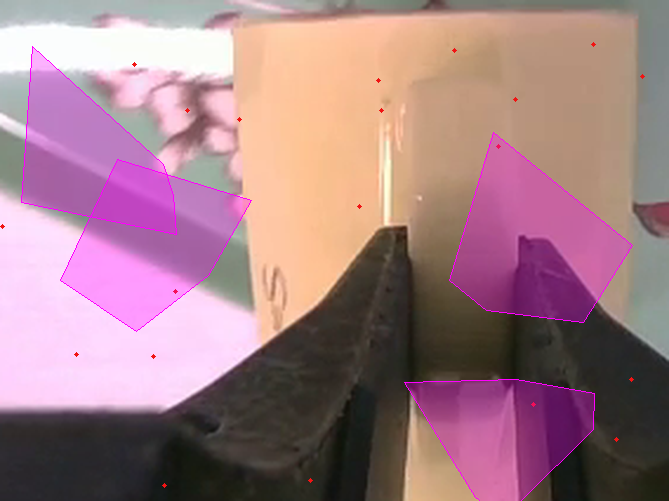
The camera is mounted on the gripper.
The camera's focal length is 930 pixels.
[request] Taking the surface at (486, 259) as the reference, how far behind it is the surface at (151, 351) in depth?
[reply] I'd say 20.1 centimetres.
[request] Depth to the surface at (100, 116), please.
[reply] I'd estimate 28.6 centimetres.
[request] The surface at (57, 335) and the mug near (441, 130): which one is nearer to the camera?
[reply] Pretty sure it's the mug near (441, 130).
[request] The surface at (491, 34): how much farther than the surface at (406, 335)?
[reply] Something like 2.3 centimetres.
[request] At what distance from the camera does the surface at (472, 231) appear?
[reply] Close to 13.2 centimetres.
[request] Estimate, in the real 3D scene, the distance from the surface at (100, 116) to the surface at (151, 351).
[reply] Around 8.7 centimetres.
